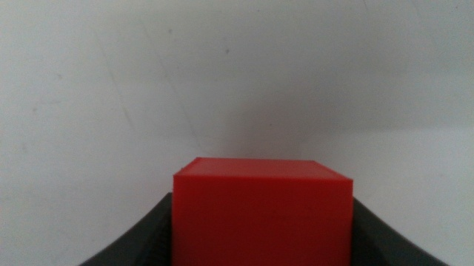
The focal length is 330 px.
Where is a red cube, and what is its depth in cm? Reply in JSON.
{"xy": [262, 214], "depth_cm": 9.9}
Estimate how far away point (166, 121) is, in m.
0.162
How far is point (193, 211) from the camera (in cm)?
9.9
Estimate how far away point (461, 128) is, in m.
0.165
